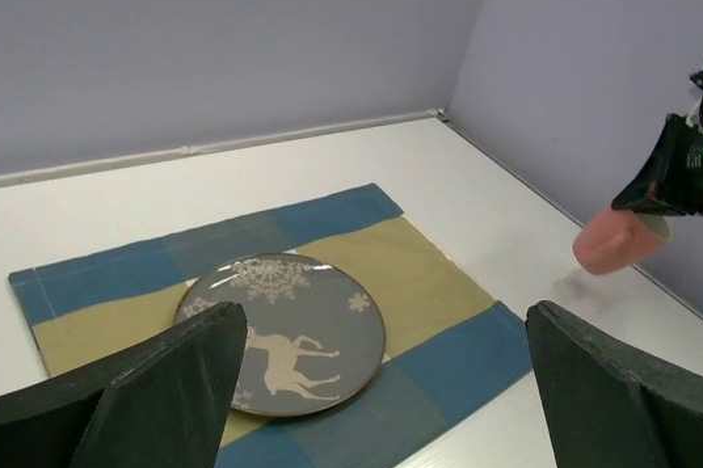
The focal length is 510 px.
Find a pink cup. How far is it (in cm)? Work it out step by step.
Pixel: (619, 236)
Opposite edges: (605, 207), (633, 262)
Apparent size = sqrt((633 - 605)^2 + (262 - 207)^2) = 62 px
True size: about 7.5 cm
Depth = focal length * true size / apparent size = 510 * 7.5 / 62 = 61.7 cm
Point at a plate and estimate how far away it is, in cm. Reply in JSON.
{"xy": [316, 328], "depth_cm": 54.7}
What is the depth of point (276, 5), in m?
0.70
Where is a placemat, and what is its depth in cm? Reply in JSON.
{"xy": [457, 348], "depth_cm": 58.3}
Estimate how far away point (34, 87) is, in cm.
57.9
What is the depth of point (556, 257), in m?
0.77
